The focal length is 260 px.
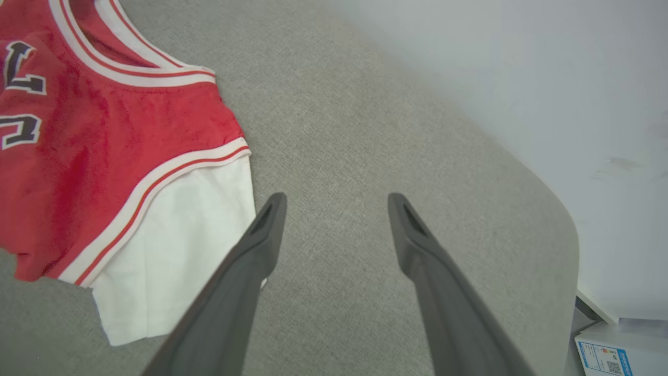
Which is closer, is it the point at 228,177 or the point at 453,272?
the point at 453,272

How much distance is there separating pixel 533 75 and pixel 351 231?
17.31 inches

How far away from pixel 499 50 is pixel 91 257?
1.948 ft

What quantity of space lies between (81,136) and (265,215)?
201 mm

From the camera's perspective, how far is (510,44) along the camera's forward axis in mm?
411

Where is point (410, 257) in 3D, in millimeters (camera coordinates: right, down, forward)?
(26, 24, 83)

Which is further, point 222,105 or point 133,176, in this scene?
point 222,105

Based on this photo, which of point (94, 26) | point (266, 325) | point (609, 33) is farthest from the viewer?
point (609, 33)

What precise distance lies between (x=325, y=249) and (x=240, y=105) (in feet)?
0.53

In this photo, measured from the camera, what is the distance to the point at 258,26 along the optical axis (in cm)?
29.2

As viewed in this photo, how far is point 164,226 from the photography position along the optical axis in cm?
18.5

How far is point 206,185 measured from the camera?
0.649 feet

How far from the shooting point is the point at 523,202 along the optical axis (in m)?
0.34

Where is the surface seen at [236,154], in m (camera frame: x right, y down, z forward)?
(-0.083, -0.026, 0.219)

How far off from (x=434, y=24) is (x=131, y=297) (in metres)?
0.57

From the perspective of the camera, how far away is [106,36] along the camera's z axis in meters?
0.22

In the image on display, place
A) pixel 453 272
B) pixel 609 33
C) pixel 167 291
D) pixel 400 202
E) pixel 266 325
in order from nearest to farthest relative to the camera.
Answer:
pixel 453 272
pixel 400 202
pixel 167 291
pixel 266 325
pixel 609 33

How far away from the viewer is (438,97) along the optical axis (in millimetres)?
364

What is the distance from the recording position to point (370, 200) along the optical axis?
25.5cm

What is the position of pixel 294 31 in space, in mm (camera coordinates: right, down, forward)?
(-47, -189, 309)

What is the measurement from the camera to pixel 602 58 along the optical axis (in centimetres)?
35.4

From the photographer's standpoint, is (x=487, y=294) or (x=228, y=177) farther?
(x=487, y=294)

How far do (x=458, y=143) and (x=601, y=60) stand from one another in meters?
0.27
